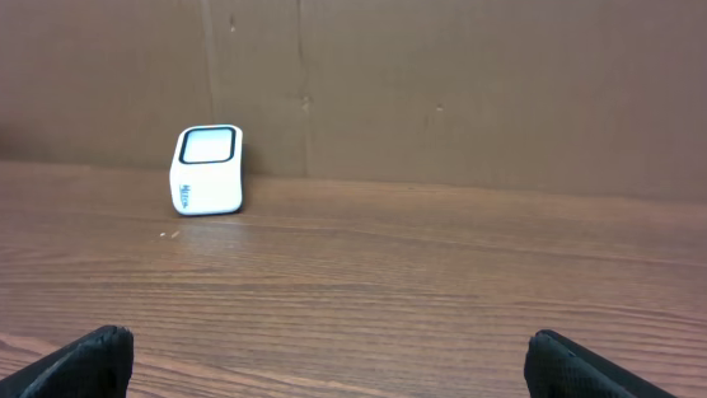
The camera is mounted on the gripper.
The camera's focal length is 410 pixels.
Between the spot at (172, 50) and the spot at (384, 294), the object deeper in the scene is the spot at (172, 50).
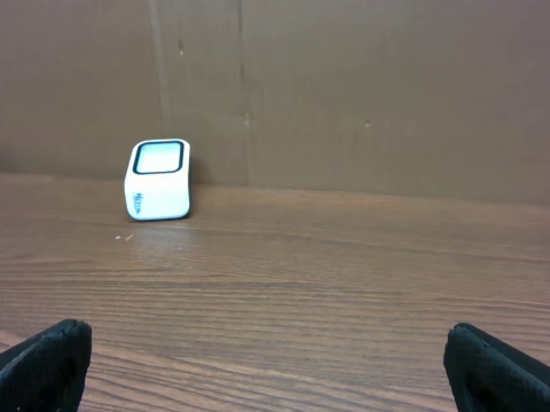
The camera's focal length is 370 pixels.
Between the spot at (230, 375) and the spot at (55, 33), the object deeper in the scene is the spot at (55, 33).
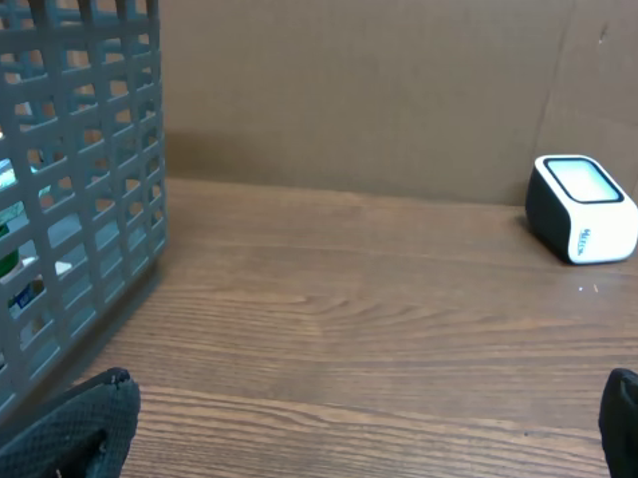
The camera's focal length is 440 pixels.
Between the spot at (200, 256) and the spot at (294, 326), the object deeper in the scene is the spot at (200, 256).
